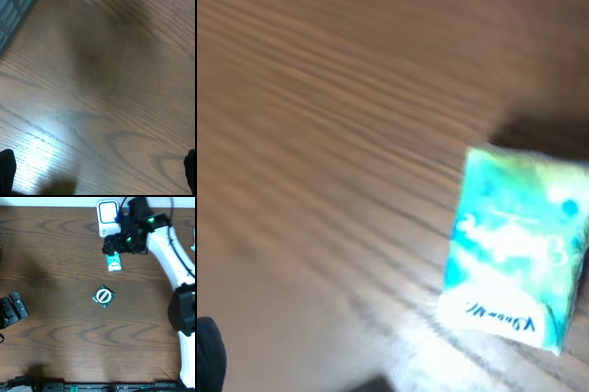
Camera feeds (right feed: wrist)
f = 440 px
I need the width of the teal packet at x=525, y=249.
[1] 0.4 inches [2] 1.2 inches [3] 0.7 inches [4] 2.0 inches
[4]
how long is the teal packet at x=525, y=249 actually, not in the image
[1] 2.9 inches [2] 1.6 inches
[1]
